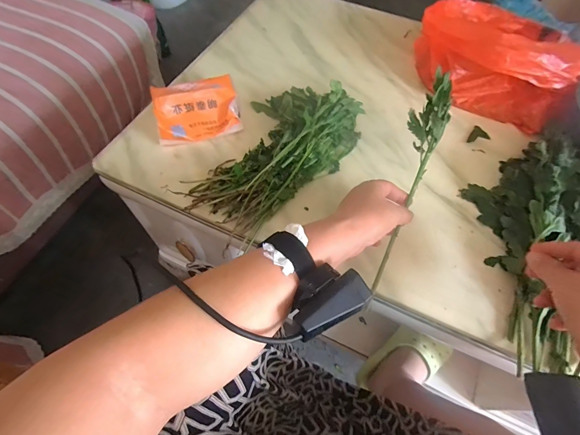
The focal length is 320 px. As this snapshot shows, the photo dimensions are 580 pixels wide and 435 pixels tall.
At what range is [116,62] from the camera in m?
0.907

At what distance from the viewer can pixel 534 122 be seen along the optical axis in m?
0.532

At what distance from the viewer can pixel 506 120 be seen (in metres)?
0.550

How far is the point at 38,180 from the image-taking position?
2.682ft

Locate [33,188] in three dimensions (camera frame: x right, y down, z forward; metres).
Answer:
(-0.660, -0.076, 0.817)

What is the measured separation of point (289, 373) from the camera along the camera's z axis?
16.10 inches

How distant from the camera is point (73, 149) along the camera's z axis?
0.864m

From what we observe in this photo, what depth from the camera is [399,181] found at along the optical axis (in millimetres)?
488

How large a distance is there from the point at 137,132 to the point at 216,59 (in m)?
0.220

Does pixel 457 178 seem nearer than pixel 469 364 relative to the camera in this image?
Yes

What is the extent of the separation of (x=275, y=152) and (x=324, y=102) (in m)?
0.107

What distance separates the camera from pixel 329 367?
84.6 cm

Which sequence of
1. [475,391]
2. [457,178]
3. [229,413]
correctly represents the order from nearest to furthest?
[229,413] → [457,178] → [475,391]

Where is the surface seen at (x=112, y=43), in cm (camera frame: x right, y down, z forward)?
(-49.5, -48.4, 88.4)

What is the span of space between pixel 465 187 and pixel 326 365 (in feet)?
1.964

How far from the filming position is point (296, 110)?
48.7cm

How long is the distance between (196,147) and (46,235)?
29.10 inches

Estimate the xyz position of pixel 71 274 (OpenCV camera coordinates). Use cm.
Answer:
(-73.1, 19.2, 106.2)

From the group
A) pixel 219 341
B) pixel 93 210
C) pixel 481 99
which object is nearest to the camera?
pixel 219 341

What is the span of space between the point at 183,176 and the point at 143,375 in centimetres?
32.7

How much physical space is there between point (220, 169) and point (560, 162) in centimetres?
48.7

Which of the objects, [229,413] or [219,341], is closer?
[219,341]
